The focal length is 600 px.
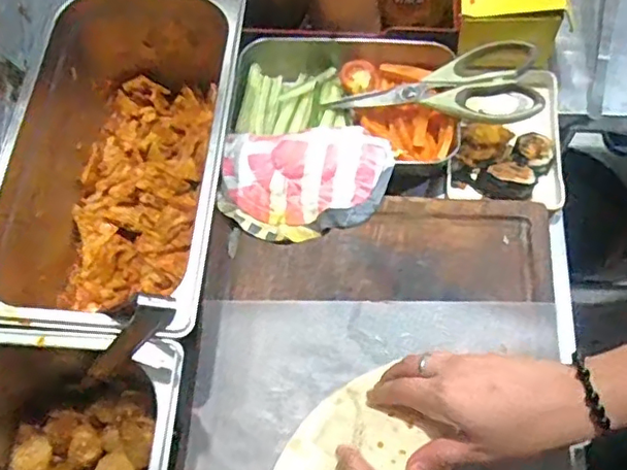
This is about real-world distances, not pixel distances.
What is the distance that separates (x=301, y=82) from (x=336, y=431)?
357mm

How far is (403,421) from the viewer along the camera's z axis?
438mm

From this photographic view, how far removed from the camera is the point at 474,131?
60.6 cm

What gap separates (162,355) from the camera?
0.407m

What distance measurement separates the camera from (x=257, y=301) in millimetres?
527

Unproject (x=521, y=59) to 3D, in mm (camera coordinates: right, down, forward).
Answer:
(211, -178, 610)

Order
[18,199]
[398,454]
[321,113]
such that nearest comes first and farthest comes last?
1. [398,454]
2. [18,199]
3. [321,113]

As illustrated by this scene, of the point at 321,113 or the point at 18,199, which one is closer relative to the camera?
the point at 18,199

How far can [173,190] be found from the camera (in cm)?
56.1

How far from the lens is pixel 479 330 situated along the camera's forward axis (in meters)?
0.504

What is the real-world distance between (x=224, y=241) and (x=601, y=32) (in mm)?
478

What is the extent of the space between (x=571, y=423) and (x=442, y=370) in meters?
0.085

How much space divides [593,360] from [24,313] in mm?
374

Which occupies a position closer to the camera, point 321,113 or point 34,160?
point 34,160

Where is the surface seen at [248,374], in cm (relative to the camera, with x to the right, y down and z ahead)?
(-5.5, 11.6, 50.2)

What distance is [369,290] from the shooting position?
1.724 ft

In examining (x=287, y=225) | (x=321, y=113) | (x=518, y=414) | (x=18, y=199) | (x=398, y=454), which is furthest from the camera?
(x=321, y=113)

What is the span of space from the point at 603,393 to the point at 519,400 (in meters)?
0.048

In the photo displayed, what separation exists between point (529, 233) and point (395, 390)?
0.675 ft

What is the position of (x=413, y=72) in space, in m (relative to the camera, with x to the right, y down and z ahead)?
(0.107, -0.174, 0.645)

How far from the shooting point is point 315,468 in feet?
1.539

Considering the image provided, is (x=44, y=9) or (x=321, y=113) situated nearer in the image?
(x=44, y=9)

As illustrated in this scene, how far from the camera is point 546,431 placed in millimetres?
363
